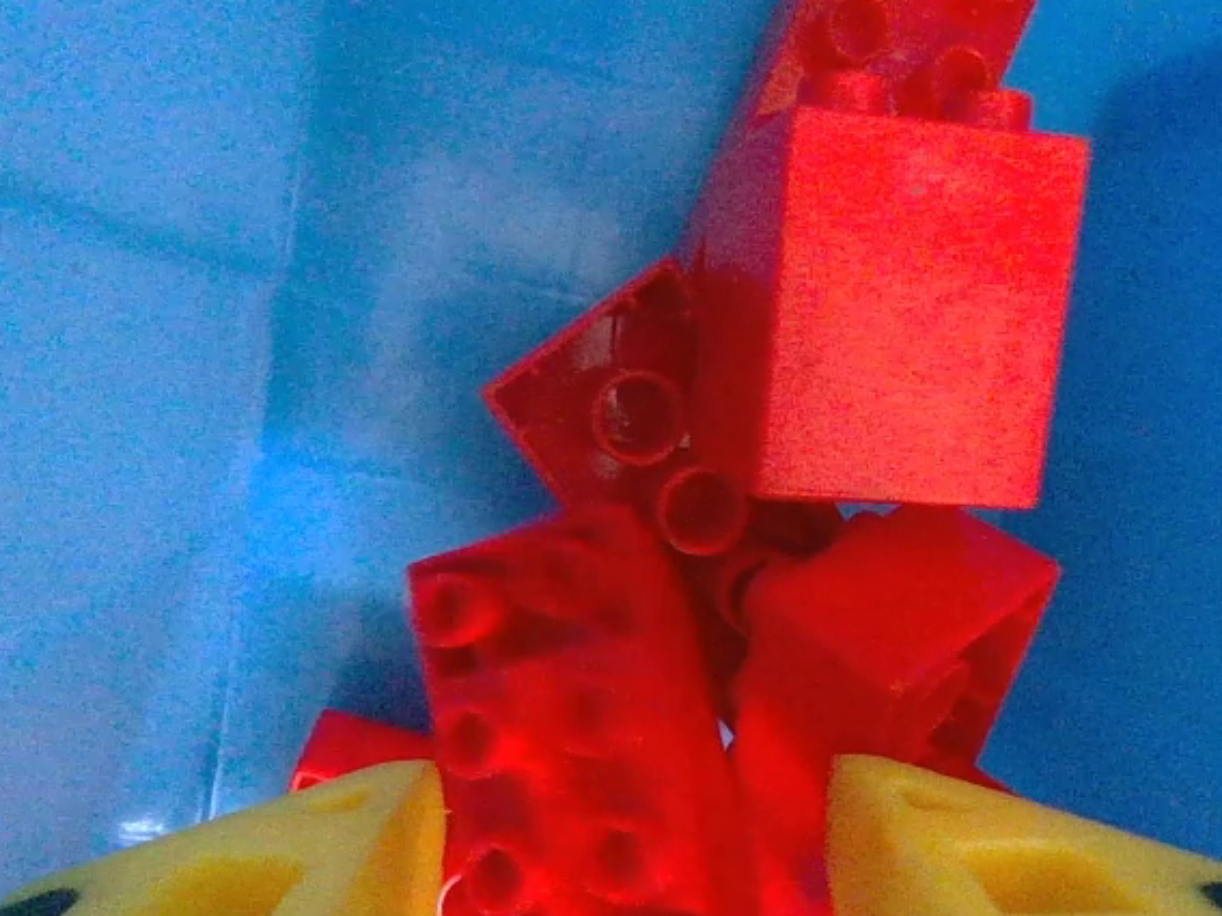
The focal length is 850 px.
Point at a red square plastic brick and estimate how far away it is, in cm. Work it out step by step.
Position in the image: (889, 255)
Edges: (860, 497), (906, 119)
Apparent size = sqrt((906 - 860)^2 + (497 - 119)^2) = 381 px
Actual size: about 3.8 cm
Distance = focal length * actual size / apparent size = 850 * 3.8 / 381 = 8.5 cm
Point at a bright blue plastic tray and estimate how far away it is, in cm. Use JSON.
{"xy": [246, 218], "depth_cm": 12.1}
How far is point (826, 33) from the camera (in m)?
0.112
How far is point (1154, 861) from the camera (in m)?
0.065
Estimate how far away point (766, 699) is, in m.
0.097
